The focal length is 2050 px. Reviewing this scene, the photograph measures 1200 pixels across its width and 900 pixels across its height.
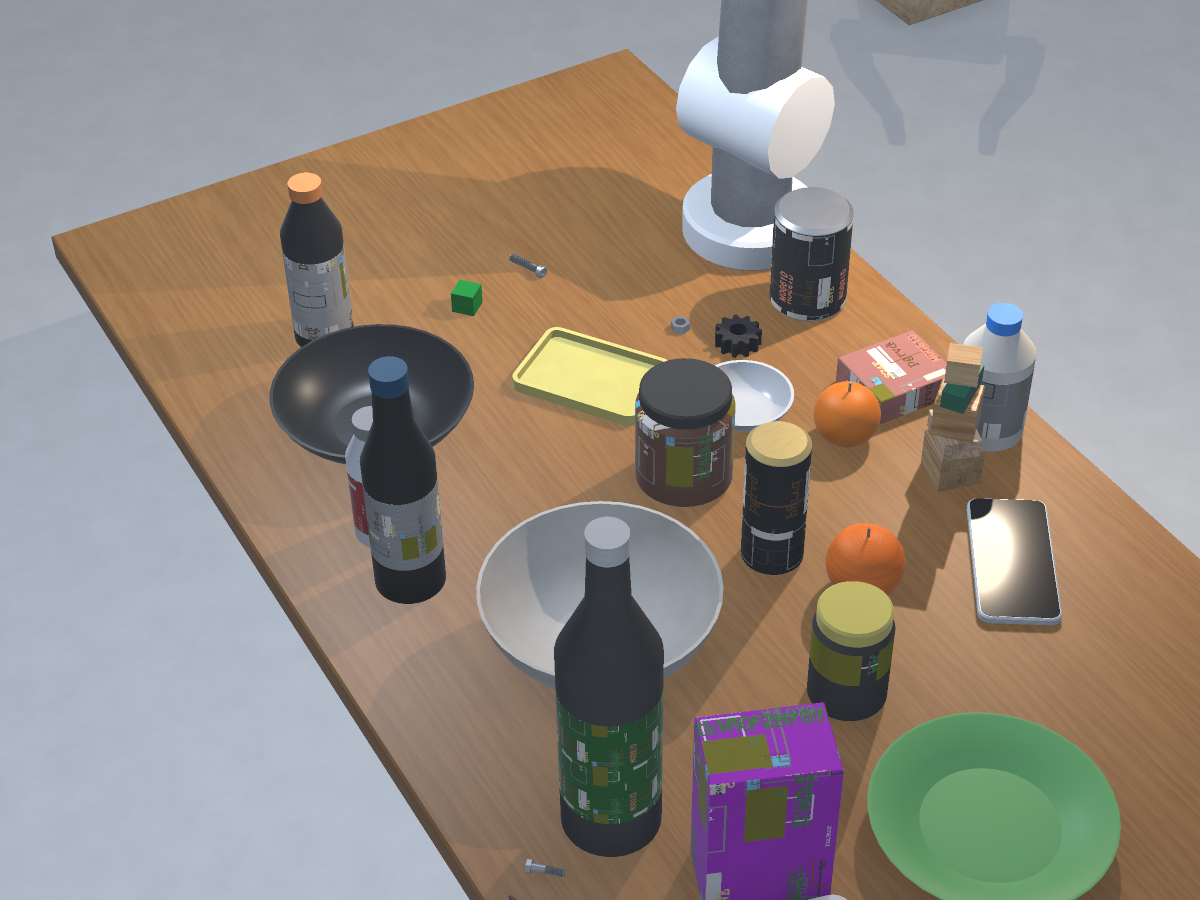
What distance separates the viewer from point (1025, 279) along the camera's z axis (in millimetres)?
3106

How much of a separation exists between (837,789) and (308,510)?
60.0cm

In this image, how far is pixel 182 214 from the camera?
83.07 inches

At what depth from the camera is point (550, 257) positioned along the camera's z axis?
2049 millimetres

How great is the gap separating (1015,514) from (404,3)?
2252 millimetres

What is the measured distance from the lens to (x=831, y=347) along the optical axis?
6.371 feet

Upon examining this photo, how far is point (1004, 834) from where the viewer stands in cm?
152.3

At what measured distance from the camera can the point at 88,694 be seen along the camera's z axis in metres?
2.527

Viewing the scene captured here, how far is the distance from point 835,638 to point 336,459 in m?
0.487

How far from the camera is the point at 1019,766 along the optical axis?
156.5cm

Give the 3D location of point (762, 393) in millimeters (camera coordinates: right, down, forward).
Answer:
(149, -52, 1886)

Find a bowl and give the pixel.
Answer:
(341,385)

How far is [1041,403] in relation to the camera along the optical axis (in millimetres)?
2899

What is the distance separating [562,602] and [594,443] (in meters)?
0.202

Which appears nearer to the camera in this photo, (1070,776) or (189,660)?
(1070,776)

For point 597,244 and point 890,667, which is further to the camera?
point 597,244

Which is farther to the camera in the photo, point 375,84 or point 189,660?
point 375,84

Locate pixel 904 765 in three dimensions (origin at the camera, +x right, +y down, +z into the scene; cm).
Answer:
(23.1, 23.9, 155.7)
